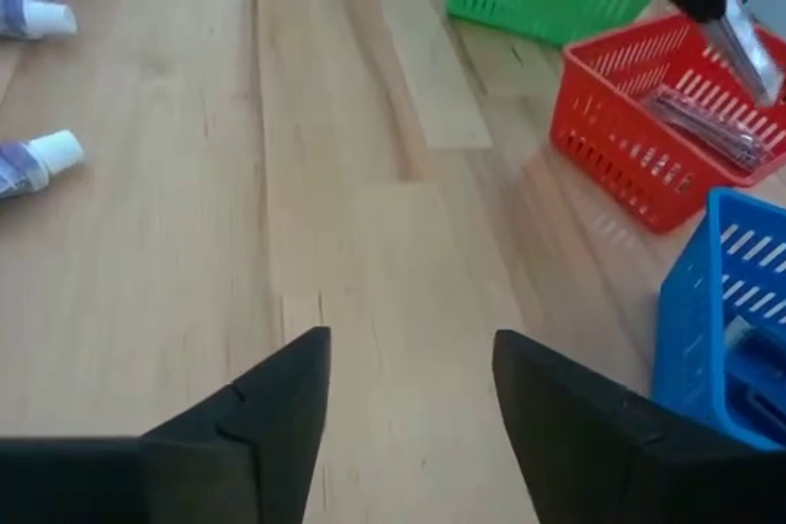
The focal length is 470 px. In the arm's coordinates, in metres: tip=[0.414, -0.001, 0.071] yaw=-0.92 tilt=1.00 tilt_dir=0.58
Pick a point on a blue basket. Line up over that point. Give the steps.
Blue basket: pixel (757, 271)
Going straight down, the gripper lands at: (381, 444)
Offset right in the picture ≈ 0.169 m
Offset up in the picture ≈ 0.073 m
Picture right, in the arm's axes = (cos(yaw), sin(yaw)) = (cos(-0.92), sin(-0.92)) = (0.606, -0.796)
Picture up, in the arm's axes = (-sin(yaw), cos(yaw)) = (0.796, 0.606)
Move = offset right · picture right + offset up · picture up = 0.169 · (0.606, -0.796) + 0.073 · (0.796, 0.606) = (0.161, -0.090) m
New position = tip + move = (0.414, -0.001) + (0.161, -0.090) = (0.575, -0.091) m
Length of the move = √(0.161² + (-0.090)²) = 0.184 m
Already lined up (within 0.02 m)? 0.184 ≥ 0.02, so no
